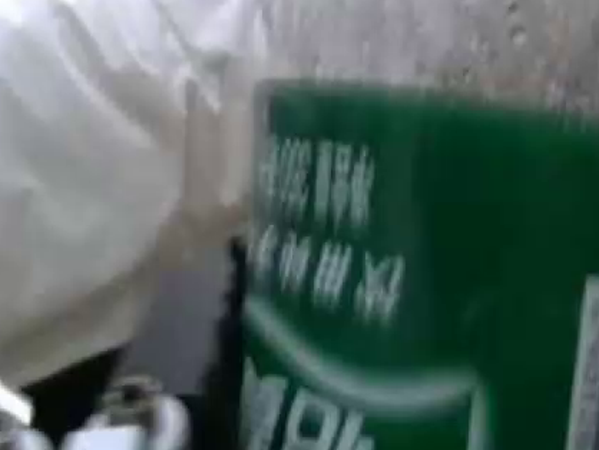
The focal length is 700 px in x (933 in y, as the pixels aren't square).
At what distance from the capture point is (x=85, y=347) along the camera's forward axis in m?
0.684

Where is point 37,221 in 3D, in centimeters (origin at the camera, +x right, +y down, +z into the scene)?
(-22.4, -0.1, 63.0)

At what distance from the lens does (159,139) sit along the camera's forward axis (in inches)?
27.31

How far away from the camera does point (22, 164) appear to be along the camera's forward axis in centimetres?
62.1

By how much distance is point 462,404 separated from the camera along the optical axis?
0.252ft

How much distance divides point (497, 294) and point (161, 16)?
2.202ft

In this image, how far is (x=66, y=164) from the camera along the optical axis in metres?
0.644

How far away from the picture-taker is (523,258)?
7.5 centimetres

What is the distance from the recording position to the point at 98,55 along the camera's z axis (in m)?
0.663

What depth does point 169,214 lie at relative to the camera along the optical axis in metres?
0.707

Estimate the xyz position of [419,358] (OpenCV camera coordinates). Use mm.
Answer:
(14, 11, 77)

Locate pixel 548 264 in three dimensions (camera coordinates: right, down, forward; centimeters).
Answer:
(2.8, 0.3, 7.5)

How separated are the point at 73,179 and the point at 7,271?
3.20 inches

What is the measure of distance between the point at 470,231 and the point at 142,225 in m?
0.637

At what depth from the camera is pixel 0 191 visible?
61.2 centimetres
